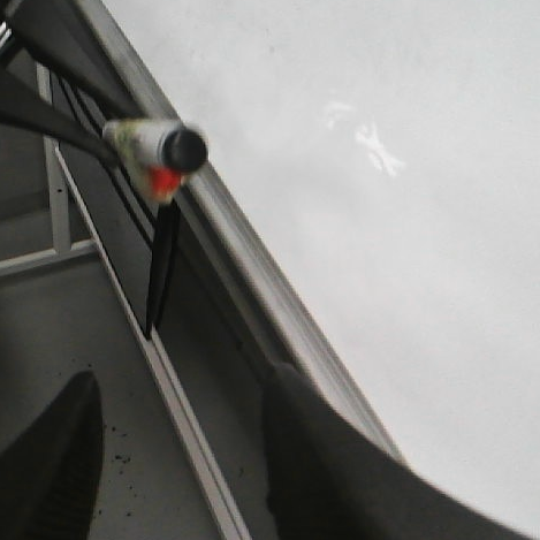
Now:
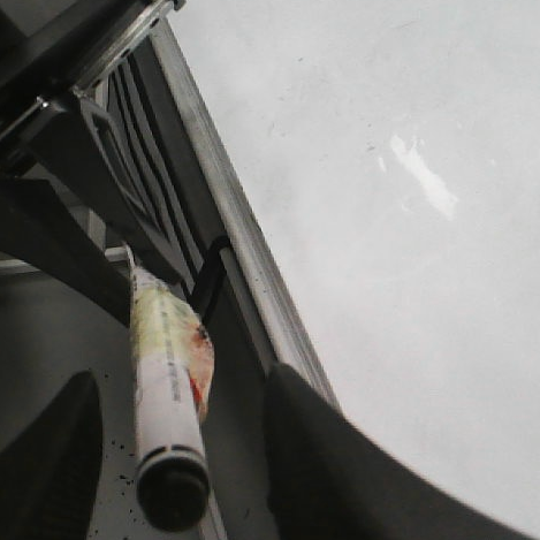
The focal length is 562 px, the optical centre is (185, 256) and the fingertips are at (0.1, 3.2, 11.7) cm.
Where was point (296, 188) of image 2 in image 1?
[219, 99]
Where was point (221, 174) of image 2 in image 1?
[156, 103]
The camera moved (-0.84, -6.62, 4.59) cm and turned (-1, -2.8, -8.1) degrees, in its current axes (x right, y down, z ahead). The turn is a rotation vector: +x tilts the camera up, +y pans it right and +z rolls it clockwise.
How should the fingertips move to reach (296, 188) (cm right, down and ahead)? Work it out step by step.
In image 1: (219, 99)
Lens distortion: small
Corrected for the turn = (219, 99) rotated by (1, 2.8, 8.1) degrees = (270, 96)
Disparity in y = 96 - 188 = -92 px
Pixels from centre = 96 - 256 = -160 px
Depth = (focal length * move down - pixels from centre * move ahead) / disparity = (562 * (-6.62) - (-160) * 4.59) / (-92) = (-3720.44 - (-734.4)) / (-92) = -2986.04 / (-92) = 32.5 cm
Right of the camera = (x - centre x) * depth / focal length = (296 - 185) * 32.5 / 562 = 6.4 cm
Down from the camera = (y - centre y) * depth / focal length = (188 - 256) * 32.5 / 562 = -3.9 cm
Offset = (right, down, depth) - fingertips = (6.4, -3.9, 32.5) - (0.1, 3.2, 11.7) = (6.3, -7.1, 20.8) cm
Between the fingers? no
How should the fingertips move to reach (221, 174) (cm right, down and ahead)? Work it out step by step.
In image 1: (156, 103)
Lens distortion: small
Corrected for the turn = (156, 103) rotated by (1, 2.8, 8.1) degrees = (206, 92)
Disparity in y = 92 - 174 = -82 px
Pixels from centre = 92 - 256 = -164 px
Depth = (focal length * move down - pixels from centre * move ahead) / disparity = (562 * (-6.62) - (-164) * 4.59) / (-82) = (-3720.44 - (-752.76)) / (-82) = -2967.68 / (-82) = 36.2 cm
Right of the camera = (x - centre x) * depth / focal length = (221 - 185) * 36.2 / 562 = 2.3 cm
Down from the camera = (y - centre y) * depth / focal length = (174 - 256) * 36.2 / 562 = -5.3 cm
Offset = (right, down, depth) - fingertips = (2.3, -5.3, 36.2) - (0.1, 3.2, 11.7) = (2.2, -8.5, 24.5) cm
Between the fingers? no
